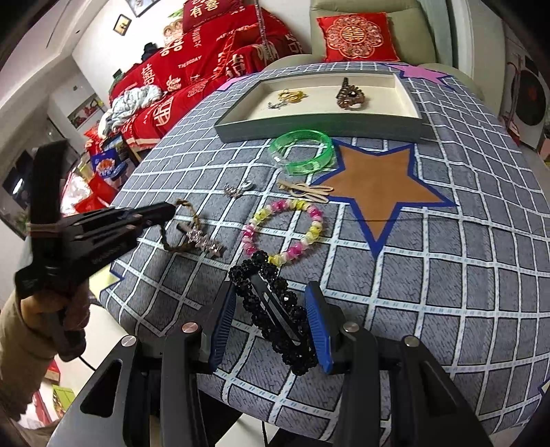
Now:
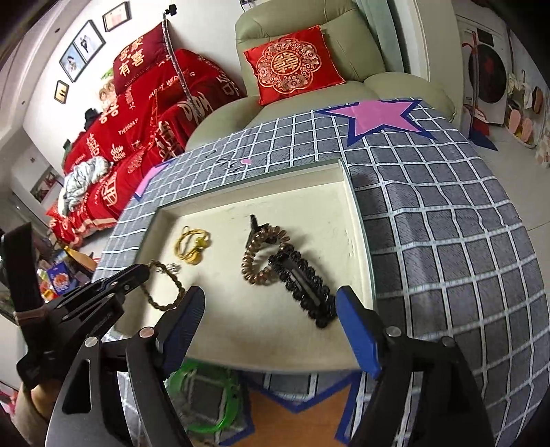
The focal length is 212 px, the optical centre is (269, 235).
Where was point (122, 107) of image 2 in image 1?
[187, 44]
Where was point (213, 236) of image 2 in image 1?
[308, 94]
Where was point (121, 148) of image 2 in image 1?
[178, 80]
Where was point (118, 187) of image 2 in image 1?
[174, 108]
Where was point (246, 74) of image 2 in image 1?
[315, 37]
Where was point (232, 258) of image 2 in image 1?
[325, 100]
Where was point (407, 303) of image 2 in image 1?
[434, 128]
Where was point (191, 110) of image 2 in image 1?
[263, 53]
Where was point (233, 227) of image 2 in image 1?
[323, 92]
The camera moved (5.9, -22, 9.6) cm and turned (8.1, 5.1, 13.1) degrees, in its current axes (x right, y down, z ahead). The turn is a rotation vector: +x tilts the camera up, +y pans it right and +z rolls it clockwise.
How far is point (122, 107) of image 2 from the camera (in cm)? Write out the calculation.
In image 1: (187, 44)
Lens distortion: too large to triangulate
Depth by eye ≈ 122.8 cm
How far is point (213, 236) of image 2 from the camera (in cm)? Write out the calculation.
In image 1: (308, 94)
Lens distortion: too large to triangulate
Depth by eye ≈ 26.6 cm
